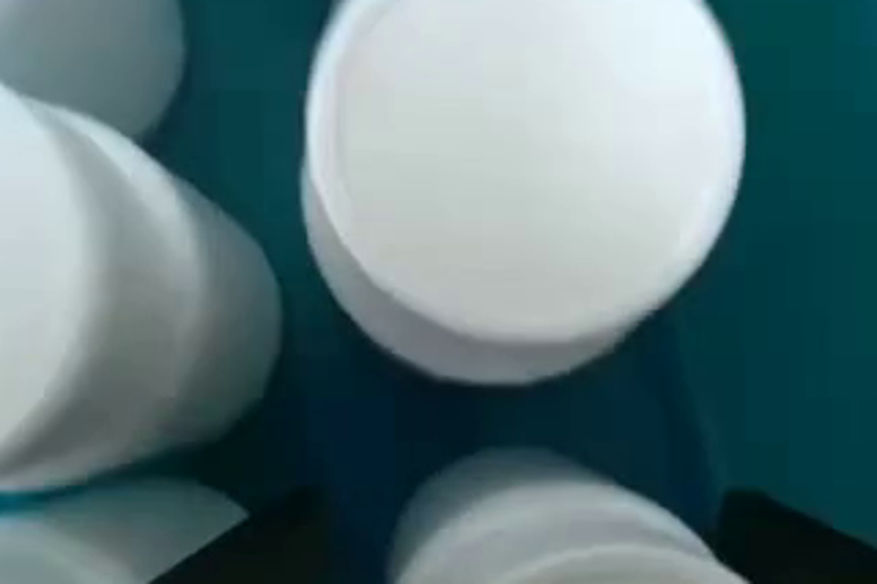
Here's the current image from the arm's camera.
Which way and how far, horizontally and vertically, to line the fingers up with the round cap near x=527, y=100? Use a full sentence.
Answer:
Aligning the claw with the round cap near x=527, y=100 in the gripper's own frame takes 0.1 inches left and 2.0 inches up.
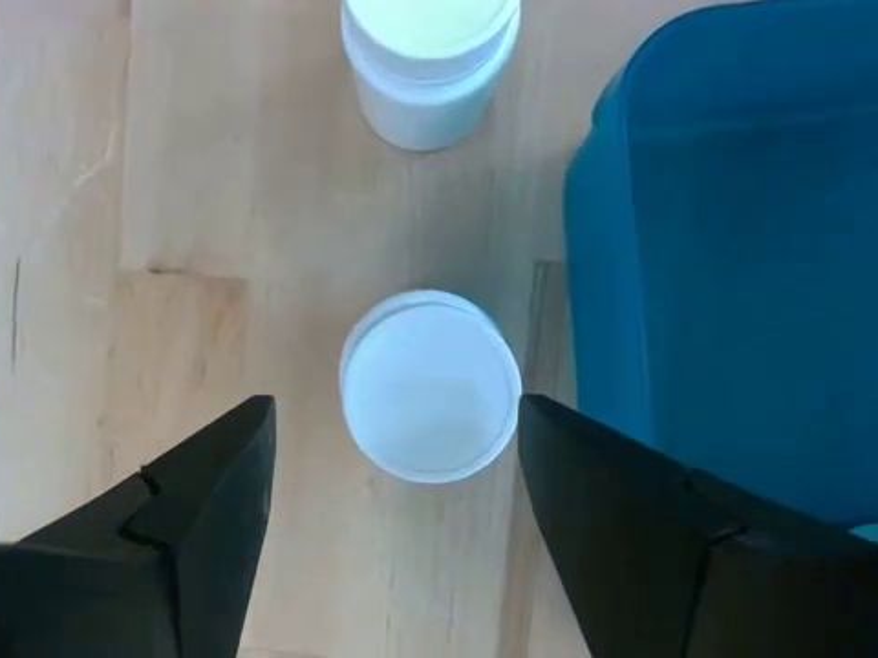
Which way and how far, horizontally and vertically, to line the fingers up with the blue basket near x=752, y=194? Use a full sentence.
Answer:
Aligning the claw with the blue basket in the gripper's own frame takes 4.2 inches right and 1.2 inches up.
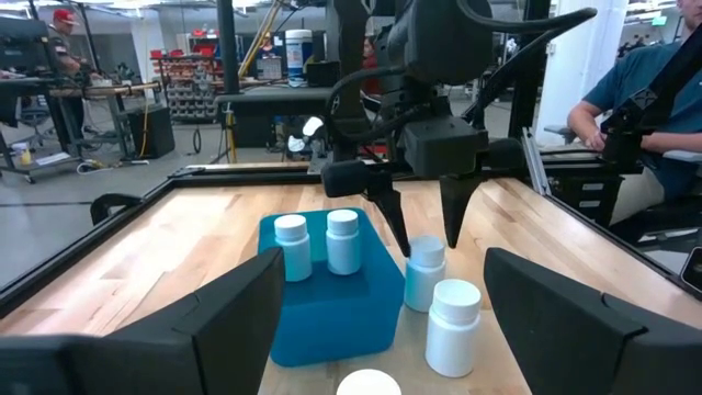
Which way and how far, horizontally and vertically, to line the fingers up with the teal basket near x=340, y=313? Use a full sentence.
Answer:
Aligning the claw with the teal basket in the gripper's own frame takes 0.8 inches left and 5.0 inches down.
